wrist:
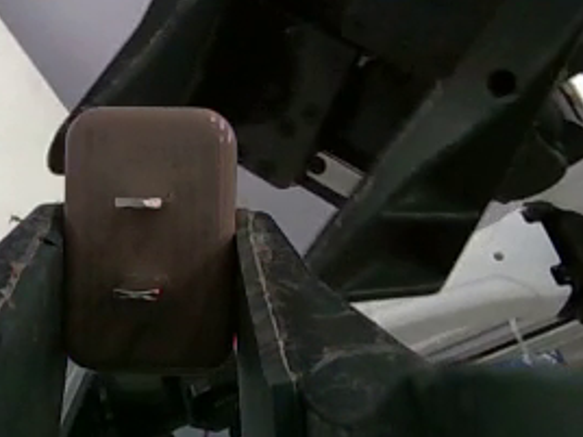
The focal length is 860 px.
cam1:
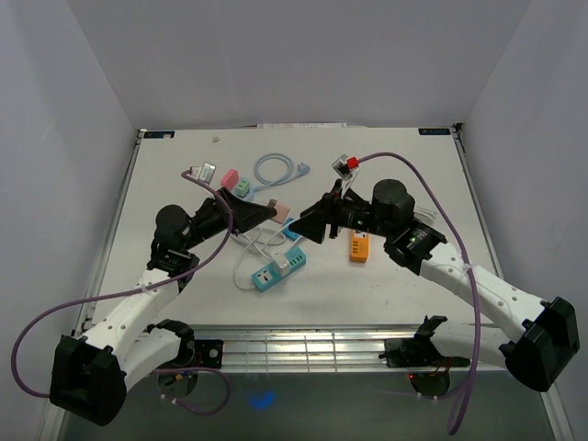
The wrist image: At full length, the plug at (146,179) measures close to 4 cm.
